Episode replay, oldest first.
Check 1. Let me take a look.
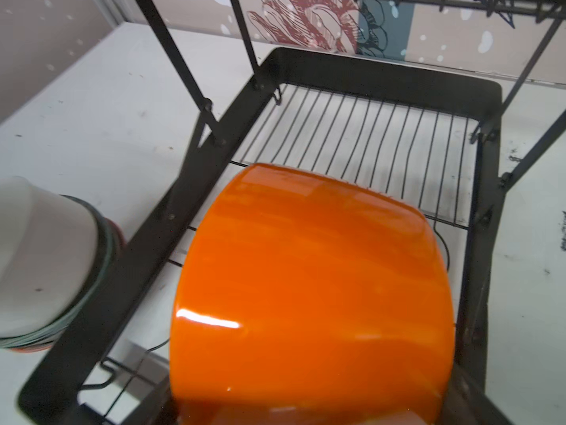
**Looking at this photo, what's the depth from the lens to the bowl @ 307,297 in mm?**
71 millimetres.

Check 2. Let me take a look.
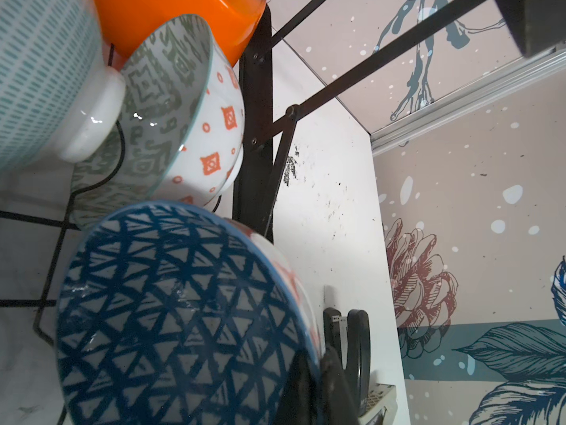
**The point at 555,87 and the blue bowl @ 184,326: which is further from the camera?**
The point at 555,87.

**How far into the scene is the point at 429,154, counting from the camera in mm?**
578 millimetres.

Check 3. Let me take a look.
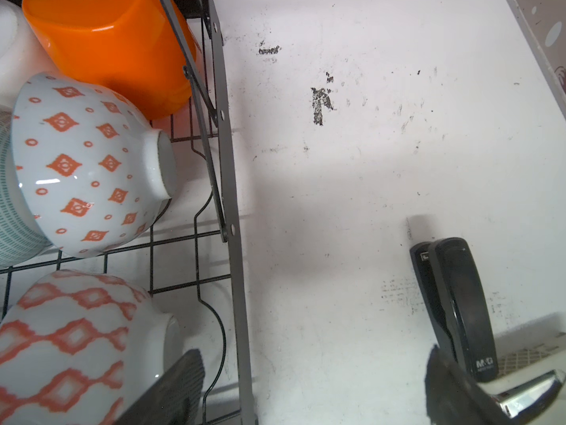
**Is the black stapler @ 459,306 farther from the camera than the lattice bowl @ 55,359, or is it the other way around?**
The black stapler.

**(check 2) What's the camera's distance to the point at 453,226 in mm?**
501 millimetres.

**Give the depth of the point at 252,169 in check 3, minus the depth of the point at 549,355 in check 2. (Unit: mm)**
-80 millimetres.

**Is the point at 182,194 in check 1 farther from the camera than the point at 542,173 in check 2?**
No.

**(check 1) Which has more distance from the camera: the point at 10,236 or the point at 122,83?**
The point at 122,83.

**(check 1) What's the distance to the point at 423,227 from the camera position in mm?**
86 millimetres.

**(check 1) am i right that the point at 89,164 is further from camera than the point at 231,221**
Yes.

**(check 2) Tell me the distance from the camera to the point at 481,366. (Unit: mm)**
415 millimetres.

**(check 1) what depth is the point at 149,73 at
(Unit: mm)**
510 millimetres.

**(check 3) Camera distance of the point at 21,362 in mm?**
126 millimetres.

